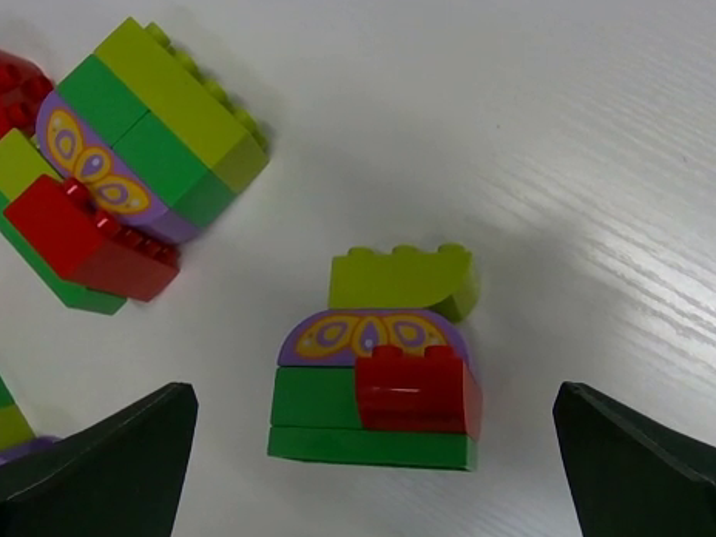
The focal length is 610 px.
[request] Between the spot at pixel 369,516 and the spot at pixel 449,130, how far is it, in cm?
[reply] 15.1 cm
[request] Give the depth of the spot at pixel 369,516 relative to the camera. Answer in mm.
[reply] 234 mm
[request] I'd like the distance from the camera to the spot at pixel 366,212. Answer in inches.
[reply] 9.2 in
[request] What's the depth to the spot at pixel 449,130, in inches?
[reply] 8.8 in
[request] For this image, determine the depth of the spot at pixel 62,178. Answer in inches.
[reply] 8.6 in
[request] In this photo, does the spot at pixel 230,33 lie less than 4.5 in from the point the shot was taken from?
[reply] No
